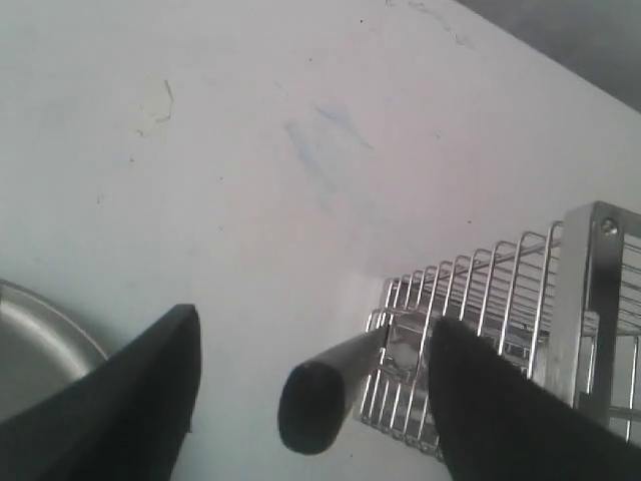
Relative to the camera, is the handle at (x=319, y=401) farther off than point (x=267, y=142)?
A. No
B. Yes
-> A. No
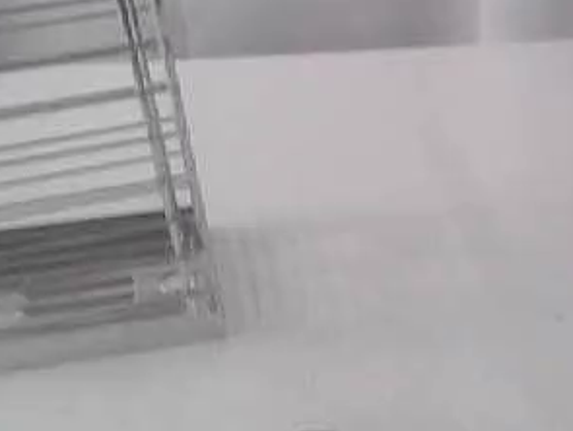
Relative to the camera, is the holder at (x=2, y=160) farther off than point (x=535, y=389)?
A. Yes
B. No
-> A. Yes
